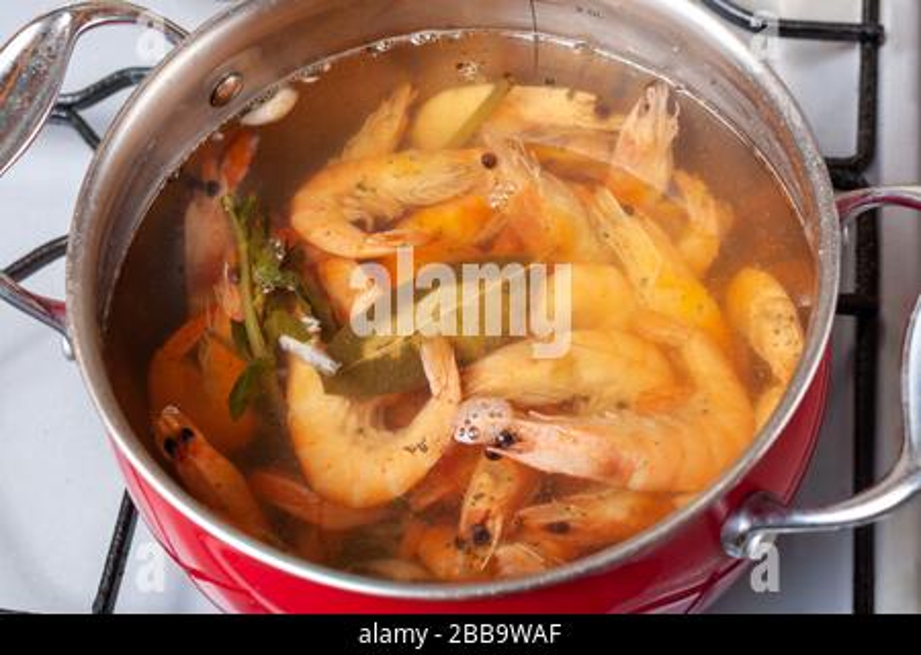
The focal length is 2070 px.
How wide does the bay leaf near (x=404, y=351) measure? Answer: 1.2 in
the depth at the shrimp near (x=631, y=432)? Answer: 23.0 in
